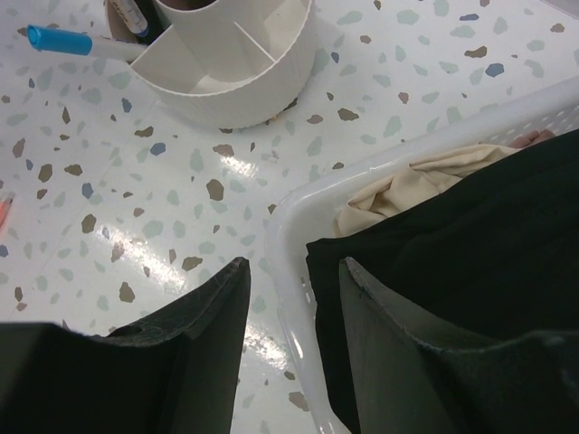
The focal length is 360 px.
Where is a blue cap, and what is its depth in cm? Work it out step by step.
Pixel: (42, 38)
Opposite edges: (57, 51), (60, 29)
Span in the image = √((60 - 57)² + (51 - 29)²) = 22 px
Physical span ≈ 1.2 cm
Distance from the camera = focal length × physical span / span in the image = 360 × 1.2 / 22 = 19.6 cm
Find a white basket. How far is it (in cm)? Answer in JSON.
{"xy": [302, 219], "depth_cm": 21.8}
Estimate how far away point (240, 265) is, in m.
0.131
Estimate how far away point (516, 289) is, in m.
0.169
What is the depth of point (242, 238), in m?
0.323
